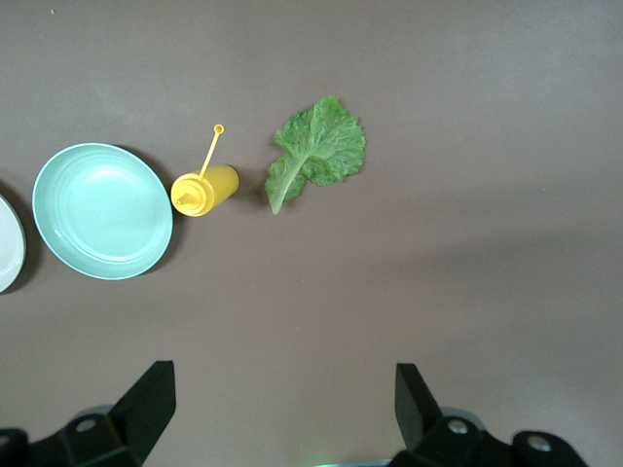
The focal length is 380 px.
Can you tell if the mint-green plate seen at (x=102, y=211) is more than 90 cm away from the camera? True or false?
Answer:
false
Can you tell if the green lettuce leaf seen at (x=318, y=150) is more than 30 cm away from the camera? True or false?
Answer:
true
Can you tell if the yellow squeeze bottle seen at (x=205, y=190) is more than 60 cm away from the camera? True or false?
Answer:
false
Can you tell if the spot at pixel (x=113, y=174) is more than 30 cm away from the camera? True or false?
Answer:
true
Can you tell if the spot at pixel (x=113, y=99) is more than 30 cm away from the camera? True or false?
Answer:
true
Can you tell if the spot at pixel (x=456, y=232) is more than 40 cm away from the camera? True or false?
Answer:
true
